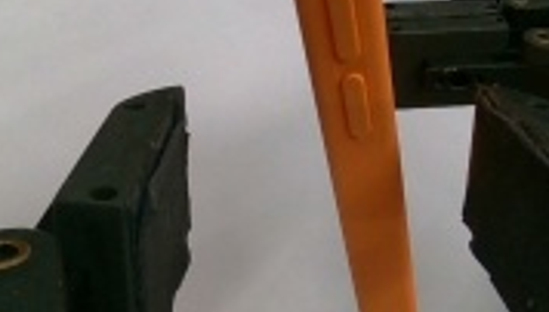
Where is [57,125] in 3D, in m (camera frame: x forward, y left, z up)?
(0.265, 0.085, 0.012)

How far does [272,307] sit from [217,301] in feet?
0.074

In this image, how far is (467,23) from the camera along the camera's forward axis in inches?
6.83

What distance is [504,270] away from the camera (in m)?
0.100

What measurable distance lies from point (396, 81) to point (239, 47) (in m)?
0.186

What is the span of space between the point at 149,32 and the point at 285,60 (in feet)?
0.250

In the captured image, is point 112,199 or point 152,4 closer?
point 112,199

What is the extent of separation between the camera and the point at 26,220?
232mm

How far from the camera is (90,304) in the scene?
0.081 metres

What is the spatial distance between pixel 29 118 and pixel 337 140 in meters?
0.184

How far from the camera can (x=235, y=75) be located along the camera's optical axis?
0.334m

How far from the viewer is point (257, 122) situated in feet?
1.047

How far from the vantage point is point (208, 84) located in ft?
1.051

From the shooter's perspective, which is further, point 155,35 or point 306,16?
point 155,35

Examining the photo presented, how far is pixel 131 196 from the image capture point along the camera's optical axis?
79mm

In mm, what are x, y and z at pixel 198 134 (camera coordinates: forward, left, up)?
(297, 33, 10)

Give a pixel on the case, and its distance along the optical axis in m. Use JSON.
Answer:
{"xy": [350, 81], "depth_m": 0.103}

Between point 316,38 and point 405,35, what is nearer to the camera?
point 316,38
